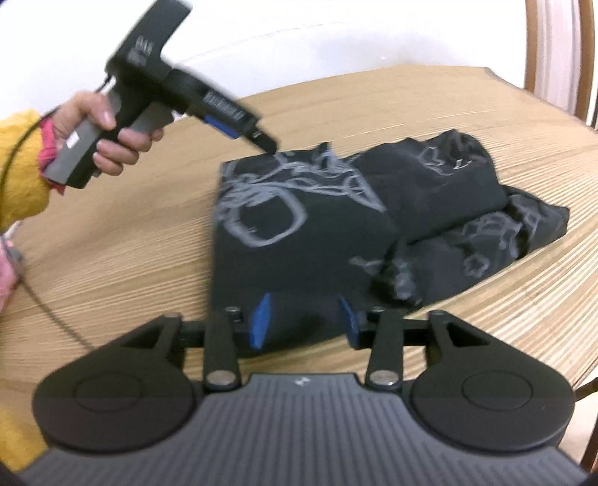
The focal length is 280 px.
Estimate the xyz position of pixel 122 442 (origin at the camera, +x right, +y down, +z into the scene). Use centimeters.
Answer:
(-3.6, 3.6, 3.7)

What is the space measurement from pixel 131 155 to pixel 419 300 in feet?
0.873

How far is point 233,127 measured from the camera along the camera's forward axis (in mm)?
193

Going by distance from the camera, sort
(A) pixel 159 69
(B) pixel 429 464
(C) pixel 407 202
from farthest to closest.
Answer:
(C) pixel 407 202
(A) pixel 159 69
(B) pixel 429 464

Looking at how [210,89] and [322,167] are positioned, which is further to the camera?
[322,167]

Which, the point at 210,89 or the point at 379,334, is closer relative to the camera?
the point at 379,334

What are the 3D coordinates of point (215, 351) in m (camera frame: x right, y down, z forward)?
(-0.025, 0.026, 0.073)

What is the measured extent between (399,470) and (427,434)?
1.1 cm

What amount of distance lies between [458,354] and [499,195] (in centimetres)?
23.5

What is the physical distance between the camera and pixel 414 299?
0.186m

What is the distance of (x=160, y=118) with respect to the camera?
198 millimetres

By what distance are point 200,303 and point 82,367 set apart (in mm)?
173

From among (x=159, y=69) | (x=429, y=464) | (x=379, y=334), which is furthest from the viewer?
(x=159, y=69)

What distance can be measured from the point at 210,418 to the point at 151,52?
237 mm

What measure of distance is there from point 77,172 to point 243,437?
257 mm

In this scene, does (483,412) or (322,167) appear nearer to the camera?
(483,412)

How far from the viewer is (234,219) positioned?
22.7 cm

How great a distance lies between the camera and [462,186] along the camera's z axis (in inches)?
9.09

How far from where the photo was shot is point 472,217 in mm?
220

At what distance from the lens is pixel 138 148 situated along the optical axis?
19.8 centimetres

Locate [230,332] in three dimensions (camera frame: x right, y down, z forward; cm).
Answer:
(-2.4, 2.4, 8.4)

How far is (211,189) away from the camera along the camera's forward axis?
31.9 cm

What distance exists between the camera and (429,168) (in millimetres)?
251
